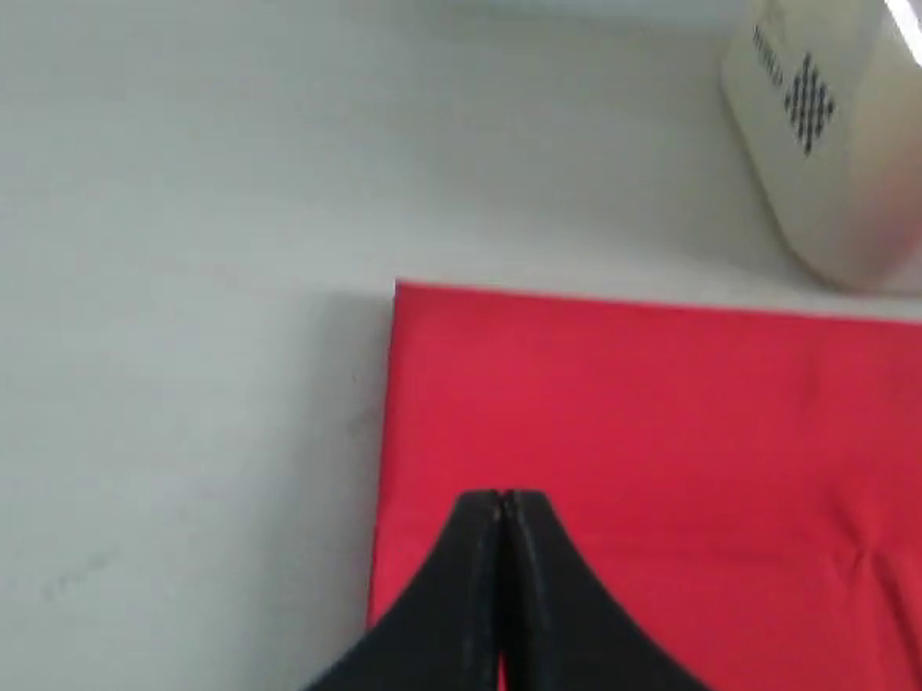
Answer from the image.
| axial distance tip to the red cloth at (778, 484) | 20 cm |
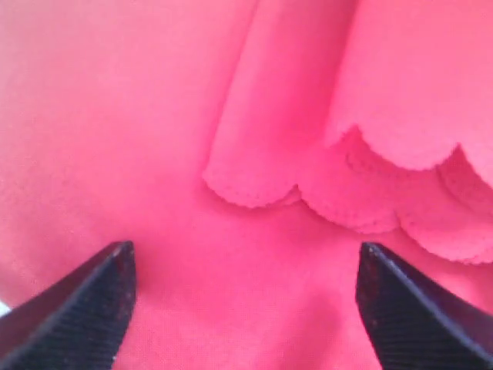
| axial distance tip to the cloth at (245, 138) | 2 cm |
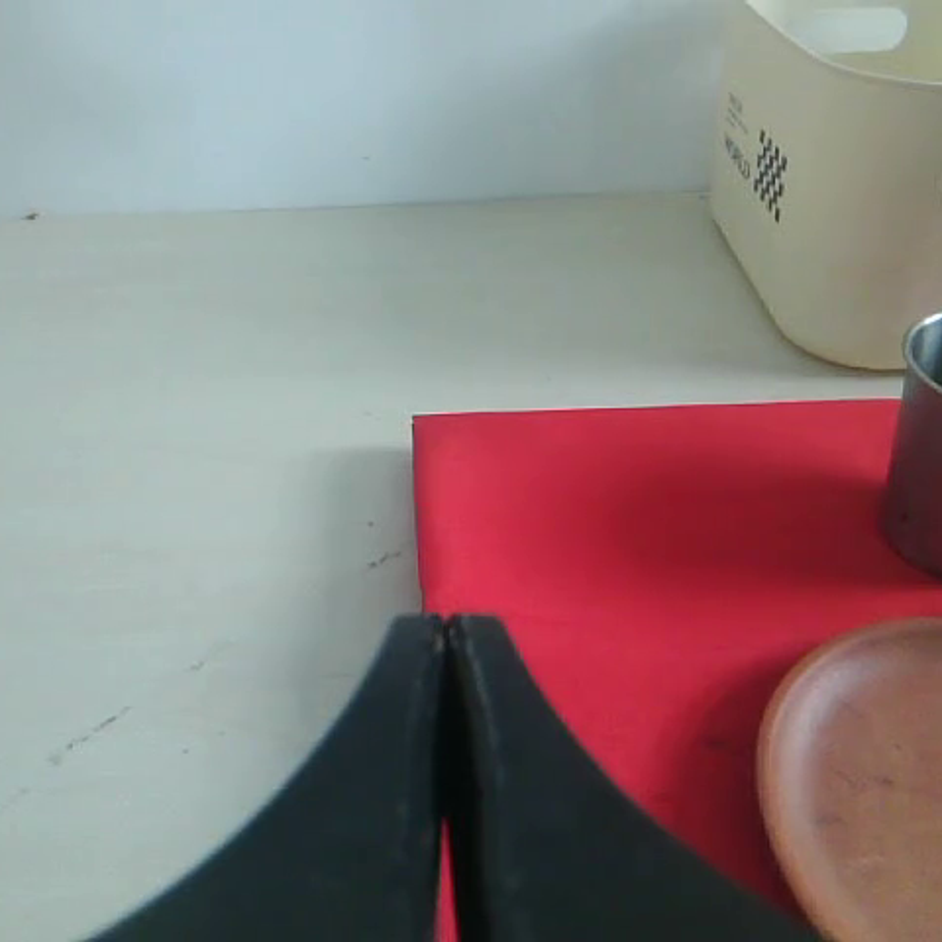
| axial distance tip to the red cloth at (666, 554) | 22 cm |
